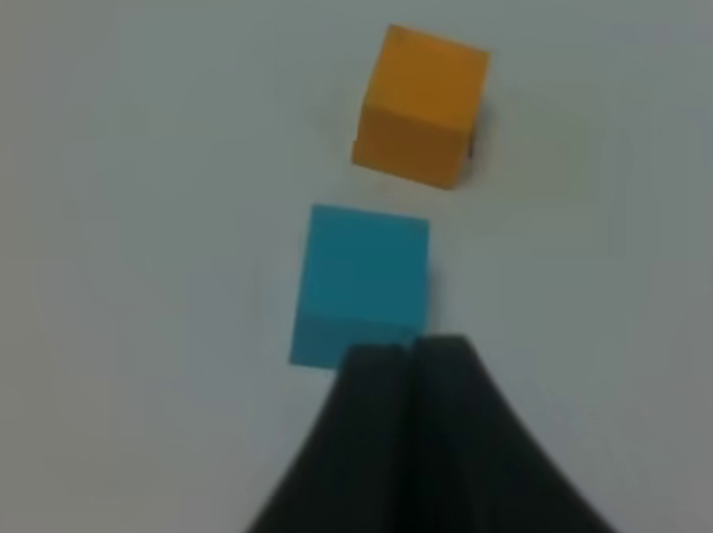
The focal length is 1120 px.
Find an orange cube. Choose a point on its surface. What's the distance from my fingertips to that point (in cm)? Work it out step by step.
Where the fingertips would meet: pixel (385, 393), depth ≈ 12.0 cm
Orange cube: pixel (421, 102), depth ≈ 40.2 cm
Ahead = object depth − fingertip depth = 40.2 − 12.0 = 28.2 cm
Right of the fingertips ≈ 1.9 cm
Down from the fingertips ≈ -3.4 cm
Total distance = √(ahead² + right² + down²) = √(28.2² + 1.9² + (-3.4)²) = 28.5 cm
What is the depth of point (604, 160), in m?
0.446
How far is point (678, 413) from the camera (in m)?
0.384
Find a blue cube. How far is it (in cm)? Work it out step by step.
Position in the image: (363, 285)
Opposite edges: (300, 283), (427, 301)
Apparent size = √((427 − 300)² + (301 − 283)²) = 128 px
Actual size ≈ 4.0 cm
Distance = focal length × actual size ÷ apparent size = 1120 × 4.0 ÷ 128 = 35.0 cm
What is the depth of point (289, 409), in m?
0.367
